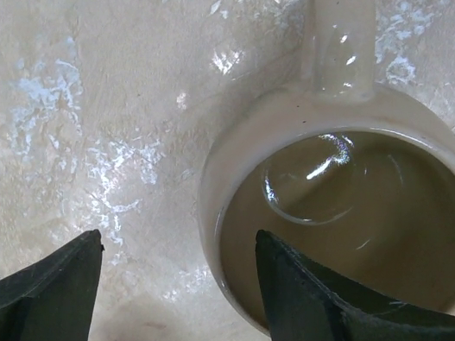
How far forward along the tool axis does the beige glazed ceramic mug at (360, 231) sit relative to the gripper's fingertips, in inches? 0.9
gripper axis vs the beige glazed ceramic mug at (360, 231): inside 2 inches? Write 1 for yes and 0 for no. 0
